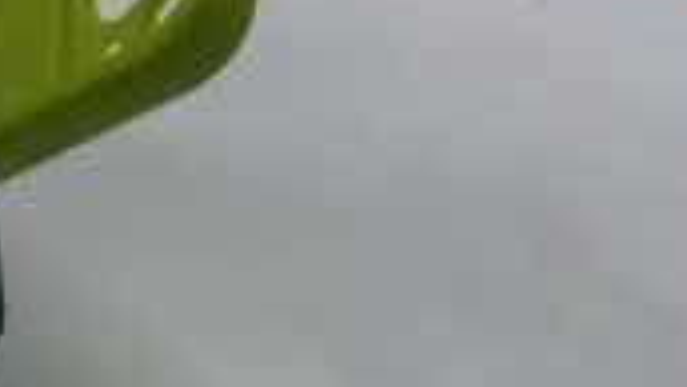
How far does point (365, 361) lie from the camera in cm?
26.0

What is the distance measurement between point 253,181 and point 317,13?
0.345 feet

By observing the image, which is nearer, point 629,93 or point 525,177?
point 525,177

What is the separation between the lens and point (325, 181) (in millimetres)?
310

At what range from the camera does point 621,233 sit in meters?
0.295

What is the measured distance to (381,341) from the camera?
26.5 centimetres

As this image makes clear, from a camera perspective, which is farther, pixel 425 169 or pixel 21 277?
pixel 425 169

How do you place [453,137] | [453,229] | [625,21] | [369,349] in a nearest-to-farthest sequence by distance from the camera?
[369,349]
[453,229]
[453,137]
[625,21]

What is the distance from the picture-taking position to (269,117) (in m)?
0.333

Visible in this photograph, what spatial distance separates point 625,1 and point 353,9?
0.121m

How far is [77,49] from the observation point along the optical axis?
0.144 meters

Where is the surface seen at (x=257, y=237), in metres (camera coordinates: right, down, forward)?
(-0.029, 0.014, 0.291)

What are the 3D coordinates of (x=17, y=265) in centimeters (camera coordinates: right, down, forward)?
(-10.7, 2.3, 28.3)

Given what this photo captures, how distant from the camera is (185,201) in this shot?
0.992 ft

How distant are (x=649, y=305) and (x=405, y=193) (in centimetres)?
8.6

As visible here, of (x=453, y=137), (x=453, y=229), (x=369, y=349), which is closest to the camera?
(x=369, y=349)

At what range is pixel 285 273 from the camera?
0.925 feet

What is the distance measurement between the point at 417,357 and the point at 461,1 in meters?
0.186

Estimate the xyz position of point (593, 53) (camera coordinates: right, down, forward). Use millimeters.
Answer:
(103, -58, 360)

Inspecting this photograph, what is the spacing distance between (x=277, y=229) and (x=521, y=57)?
0.134 m

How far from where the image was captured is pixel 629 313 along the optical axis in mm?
272

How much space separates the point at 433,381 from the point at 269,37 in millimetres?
174

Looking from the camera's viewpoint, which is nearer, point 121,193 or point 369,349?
point 369,349
